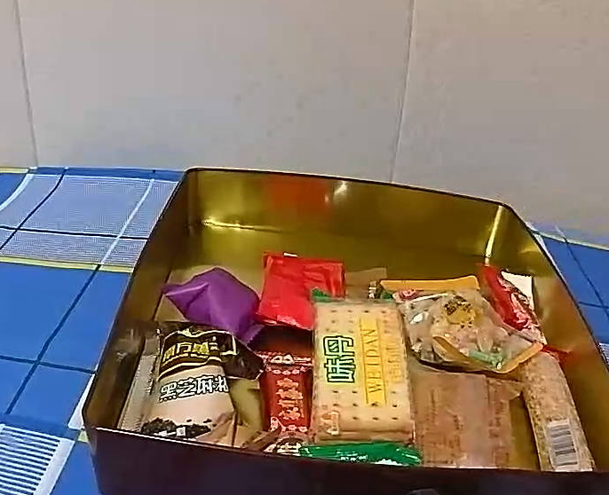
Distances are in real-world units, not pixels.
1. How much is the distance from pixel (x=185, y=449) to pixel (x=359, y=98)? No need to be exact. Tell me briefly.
~42cm
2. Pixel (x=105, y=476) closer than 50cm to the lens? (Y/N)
Y
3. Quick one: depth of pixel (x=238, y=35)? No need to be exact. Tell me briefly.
Approximately 51cm.
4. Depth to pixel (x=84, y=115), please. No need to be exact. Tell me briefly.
Somewhere near 54cm.
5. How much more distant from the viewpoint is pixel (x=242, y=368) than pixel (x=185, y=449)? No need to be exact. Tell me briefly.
Roughly 8cm.
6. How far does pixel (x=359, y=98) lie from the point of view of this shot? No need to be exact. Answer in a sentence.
That's 54cm.
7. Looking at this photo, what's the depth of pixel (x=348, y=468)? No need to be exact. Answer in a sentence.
Pixel (x=348, y=468) sits about 20cm away.
